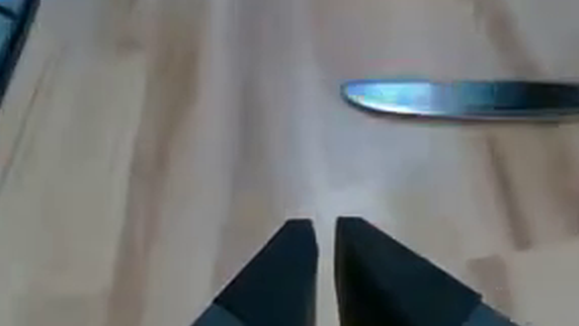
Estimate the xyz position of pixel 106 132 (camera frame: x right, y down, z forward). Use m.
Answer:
(-0.091, -0.015, 0.323)

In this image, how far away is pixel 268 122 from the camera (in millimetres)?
284

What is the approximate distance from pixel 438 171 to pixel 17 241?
188mm

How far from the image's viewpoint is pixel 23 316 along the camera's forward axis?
263 millimetres

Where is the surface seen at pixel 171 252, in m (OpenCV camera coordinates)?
(-0.047, 0.035, 0.257)

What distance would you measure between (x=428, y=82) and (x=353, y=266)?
0.619 ft

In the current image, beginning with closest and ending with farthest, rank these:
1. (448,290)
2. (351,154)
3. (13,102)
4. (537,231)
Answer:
(448,290) < (537,231) < (351,154) < (13,102)

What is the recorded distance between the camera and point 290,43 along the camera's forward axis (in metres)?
0.315

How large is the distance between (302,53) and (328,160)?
71 millimetres

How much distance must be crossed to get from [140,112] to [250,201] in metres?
0.096

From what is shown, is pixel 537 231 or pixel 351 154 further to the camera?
pixel 351 154

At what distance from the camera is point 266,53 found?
0.317 meters

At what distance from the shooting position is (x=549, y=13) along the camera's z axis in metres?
0.266

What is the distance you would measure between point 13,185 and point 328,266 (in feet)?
0.591

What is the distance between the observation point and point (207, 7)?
364mm

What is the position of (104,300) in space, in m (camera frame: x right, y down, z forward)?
(-0.072, 0.053, 0.253)

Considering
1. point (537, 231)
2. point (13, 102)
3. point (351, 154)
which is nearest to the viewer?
point (537, 231)

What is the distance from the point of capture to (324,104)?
0.279m

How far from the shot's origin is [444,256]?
0.703 ft

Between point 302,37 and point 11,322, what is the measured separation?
180 mm

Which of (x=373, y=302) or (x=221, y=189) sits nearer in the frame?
(x=373, y=302)

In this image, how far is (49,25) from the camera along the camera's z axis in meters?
0.421

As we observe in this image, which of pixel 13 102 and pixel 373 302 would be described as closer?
pixel 373 302
